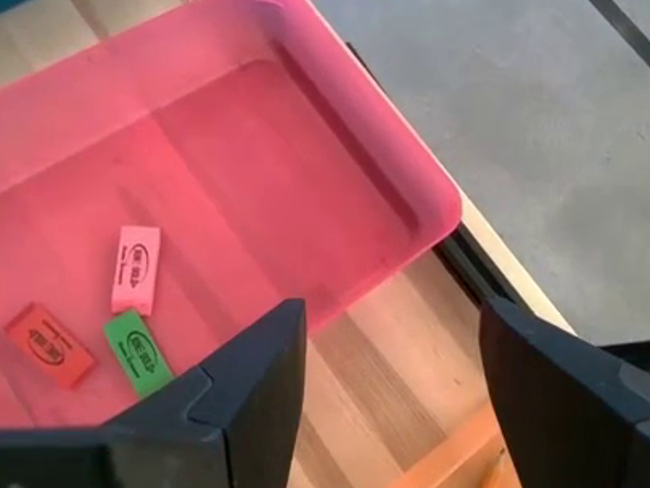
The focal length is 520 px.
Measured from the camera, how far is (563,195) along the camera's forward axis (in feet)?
4.405

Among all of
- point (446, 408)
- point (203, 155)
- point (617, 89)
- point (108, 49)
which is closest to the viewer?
point (108, 49)

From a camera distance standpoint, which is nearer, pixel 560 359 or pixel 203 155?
pixel 560 359

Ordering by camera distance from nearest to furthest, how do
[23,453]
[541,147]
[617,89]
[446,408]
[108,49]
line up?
[23,453]
[108,49]
[446,408]
[541,147]
[617,89]

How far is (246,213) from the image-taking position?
1.069 feet

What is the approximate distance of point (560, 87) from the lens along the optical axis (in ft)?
4.712

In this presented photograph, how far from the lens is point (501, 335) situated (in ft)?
0.306

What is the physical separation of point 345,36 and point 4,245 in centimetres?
124.9

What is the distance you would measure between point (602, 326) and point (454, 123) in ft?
2.083

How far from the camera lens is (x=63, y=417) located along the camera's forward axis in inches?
11.17

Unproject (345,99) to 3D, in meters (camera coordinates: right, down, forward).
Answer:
(0.013, -0.089, 0.317)

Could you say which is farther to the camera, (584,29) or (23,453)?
(584,29)

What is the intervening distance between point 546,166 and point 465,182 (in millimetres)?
240

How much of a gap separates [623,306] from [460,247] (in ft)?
3.863

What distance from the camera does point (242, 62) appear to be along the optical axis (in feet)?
1.154

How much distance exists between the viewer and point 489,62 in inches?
56.24

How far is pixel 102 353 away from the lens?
0.295m

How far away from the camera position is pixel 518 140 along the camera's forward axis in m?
1.372

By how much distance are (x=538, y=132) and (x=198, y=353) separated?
4.329ft

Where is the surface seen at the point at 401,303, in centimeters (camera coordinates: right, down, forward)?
(4.8, 3.7, 32.3)

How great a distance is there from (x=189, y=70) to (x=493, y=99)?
1232mm

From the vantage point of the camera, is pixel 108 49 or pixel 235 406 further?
pixel 108 49

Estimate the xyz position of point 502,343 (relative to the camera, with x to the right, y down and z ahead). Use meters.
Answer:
(0.032, 0.018, 0.093)
